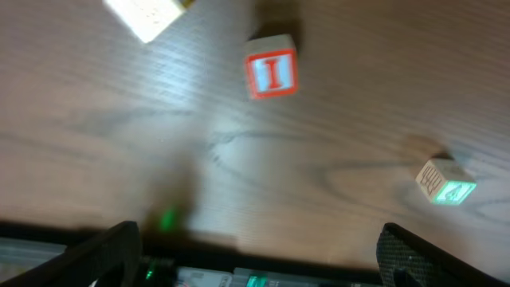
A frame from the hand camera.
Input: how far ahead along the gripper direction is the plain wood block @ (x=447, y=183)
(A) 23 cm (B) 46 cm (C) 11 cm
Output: (C)
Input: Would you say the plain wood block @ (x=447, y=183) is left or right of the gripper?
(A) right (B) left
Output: (A)
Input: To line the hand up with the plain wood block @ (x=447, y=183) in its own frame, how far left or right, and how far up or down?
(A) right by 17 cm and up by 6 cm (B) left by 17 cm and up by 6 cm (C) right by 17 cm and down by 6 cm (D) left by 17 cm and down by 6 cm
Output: (C)
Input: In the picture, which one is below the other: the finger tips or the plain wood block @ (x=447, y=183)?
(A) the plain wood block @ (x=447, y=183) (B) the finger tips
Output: (B)
